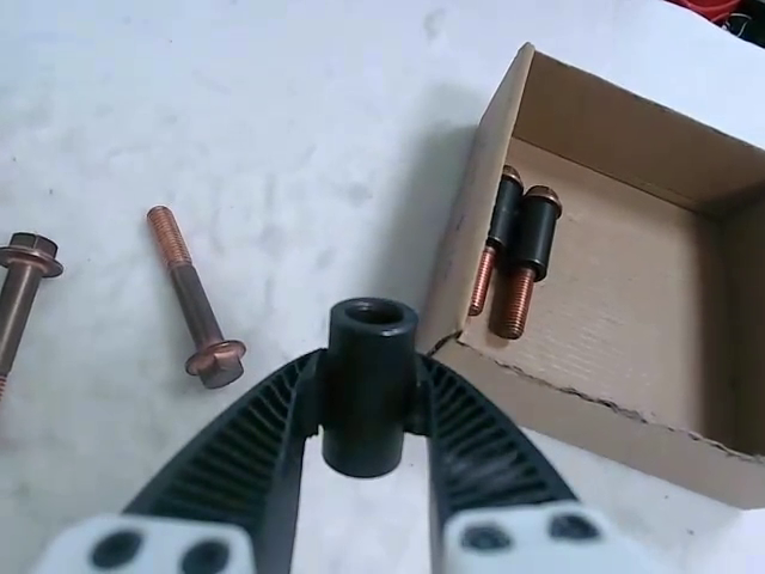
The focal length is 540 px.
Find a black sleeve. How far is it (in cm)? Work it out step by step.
Position in the image: (372, 401)
Edge pixels: (368, 298), (368, 477)
Size in the image = 477 - 298 = 179 px
True size ≈ 4.1 cm
Depth = focal length · true size / size in the image = 540 · 4.1 / 179 = 12.4 cm
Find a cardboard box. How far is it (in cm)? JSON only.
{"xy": [598, 114], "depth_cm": 25.8}
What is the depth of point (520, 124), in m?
0.28
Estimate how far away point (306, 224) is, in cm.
23.8
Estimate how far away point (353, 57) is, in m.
0.30
